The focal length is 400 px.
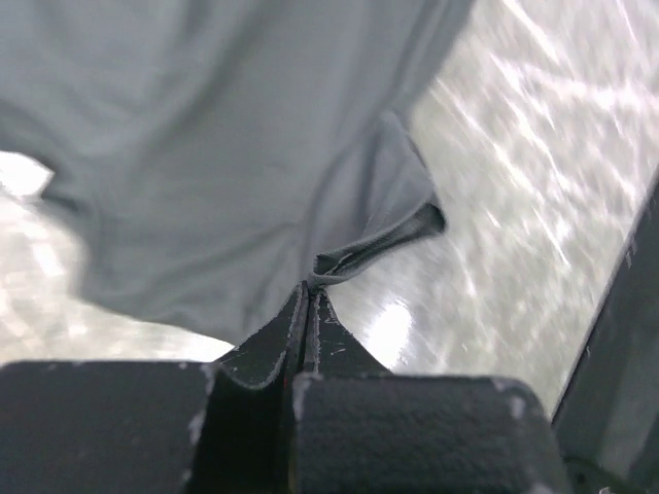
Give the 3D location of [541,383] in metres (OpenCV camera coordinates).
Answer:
(0.155, 0.097, 0.290)

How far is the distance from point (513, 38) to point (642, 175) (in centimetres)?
13.8

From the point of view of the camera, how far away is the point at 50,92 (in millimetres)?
281

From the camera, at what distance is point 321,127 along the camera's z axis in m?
0.286

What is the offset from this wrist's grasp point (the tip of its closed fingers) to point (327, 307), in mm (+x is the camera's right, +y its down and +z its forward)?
(6, -1, -30)

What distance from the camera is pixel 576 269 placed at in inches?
11.48

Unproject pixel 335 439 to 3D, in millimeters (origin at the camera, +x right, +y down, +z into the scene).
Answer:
(1, 14, 30)

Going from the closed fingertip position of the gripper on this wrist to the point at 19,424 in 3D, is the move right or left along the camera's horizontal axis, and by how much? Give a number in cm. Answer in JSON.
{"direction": "left", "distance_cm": 1.8}

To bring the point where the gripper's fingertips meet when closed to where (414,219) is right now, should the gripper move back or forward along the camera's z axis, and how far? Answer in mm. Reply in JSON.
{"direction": "forward", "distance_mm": 129}

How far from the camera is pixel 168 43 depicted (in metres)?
0.284

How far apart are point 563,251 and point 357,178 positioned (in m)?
0.159

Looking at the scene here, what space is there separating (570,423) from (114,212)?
35.9 cm

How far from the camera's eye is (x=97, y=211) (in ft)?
0.921

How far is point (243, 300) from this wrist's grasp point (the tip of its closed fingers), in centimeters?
14.5

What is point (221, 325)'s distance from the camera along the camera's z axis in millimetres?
283

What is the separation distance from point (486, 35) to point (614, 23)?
3.78 inches

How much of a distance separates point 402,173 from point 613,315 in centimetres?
18.7

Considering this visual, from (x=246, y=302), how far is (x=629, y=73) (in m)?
0.326

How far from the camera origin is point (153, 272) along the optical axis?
28.2 centimetres

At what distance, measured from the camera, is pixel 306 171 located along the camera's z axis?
11.23 inches

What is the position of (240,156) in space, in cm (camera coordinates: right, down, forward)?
(-6.2, -6.5, 28.4)

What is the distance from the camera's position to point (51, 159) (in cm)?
28.0
